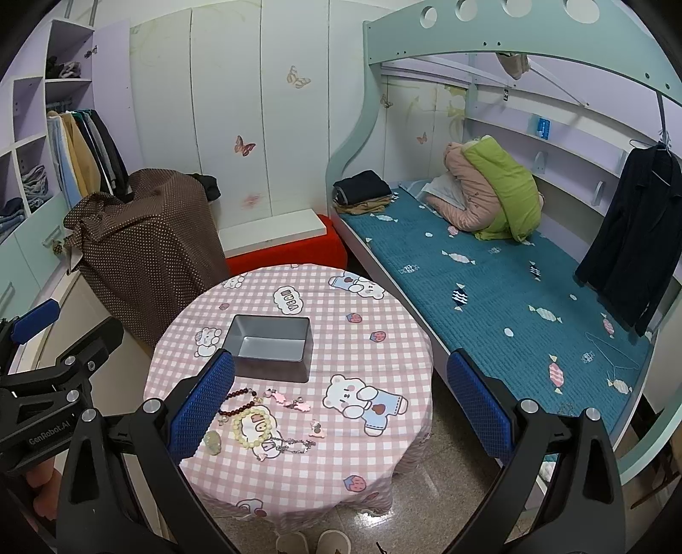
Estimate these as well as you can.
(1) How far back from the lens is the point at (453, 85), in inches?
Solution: 56.6
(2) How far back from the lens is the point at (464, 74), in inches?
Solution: 53.3
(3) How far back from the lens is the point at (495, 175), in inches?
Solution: 45.7
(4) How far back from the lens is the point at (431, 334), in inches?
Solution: 34.6
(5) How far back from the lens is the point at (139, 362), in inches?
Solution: 37.3
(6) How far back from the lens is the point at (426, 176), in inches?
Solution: 72.7
